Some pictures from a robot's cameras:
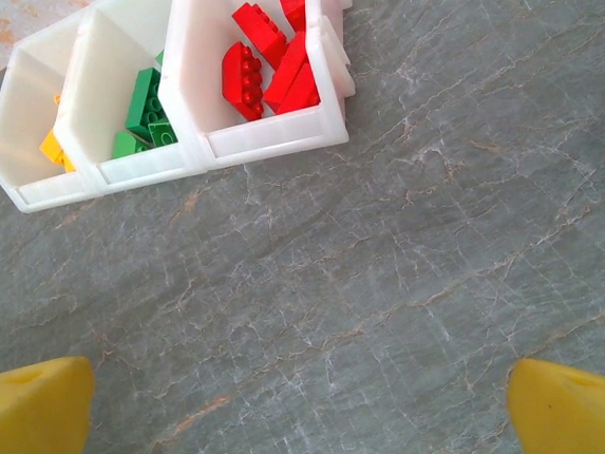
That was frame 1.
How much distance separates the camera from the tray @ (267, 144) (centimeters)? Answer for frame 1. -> 30.1 cm
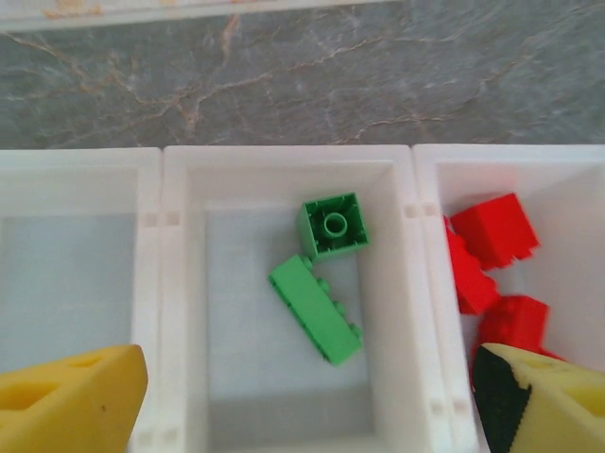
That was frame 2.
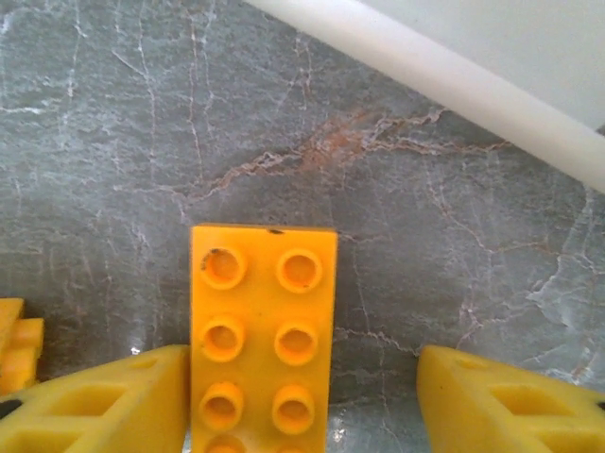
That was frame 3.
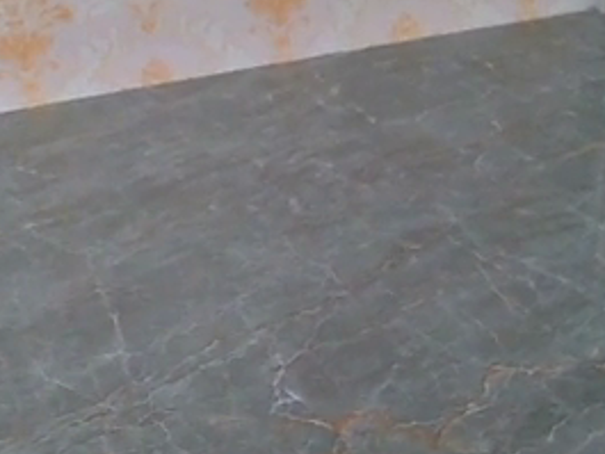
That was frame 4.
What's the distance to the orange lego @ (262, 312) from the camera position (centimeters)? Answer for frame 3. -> 7.9 cm
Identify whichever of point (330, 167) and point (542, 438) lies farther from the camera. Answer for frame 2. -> point (330, 167)
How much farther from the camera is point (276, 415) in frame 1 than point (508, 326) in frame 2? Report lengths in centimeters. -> 5.5 cm
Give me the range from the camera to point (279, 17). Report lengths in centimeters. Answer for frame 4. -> 49.5 cm
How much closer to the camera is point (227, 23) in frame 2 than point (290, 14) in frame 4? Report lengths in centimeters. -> 21.2 cm
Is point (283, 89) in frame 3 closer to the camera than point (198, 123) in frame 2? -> yes
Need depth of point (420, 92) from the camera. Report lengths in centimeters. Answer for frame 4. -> 43.4 cm
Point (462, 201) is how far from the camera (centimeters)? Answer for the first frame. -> 26.4 cm
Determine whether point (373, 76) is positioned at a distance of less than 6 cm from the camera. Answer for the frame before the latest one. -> no
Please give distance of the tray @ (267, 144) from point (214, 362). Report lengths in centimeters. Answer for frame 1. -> 16.7 cm
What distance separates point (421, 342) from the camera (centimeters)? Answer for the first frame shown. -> 25.0 cm
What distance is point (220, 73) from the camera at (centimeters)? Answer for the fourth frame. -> 47.2 cm
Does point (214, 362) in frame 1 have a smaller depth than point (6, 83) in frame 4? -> yes
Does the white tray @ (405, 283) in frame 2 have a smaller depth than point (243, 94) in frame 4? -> yes
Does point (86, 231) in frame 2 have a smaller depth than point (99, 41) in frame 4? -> yes
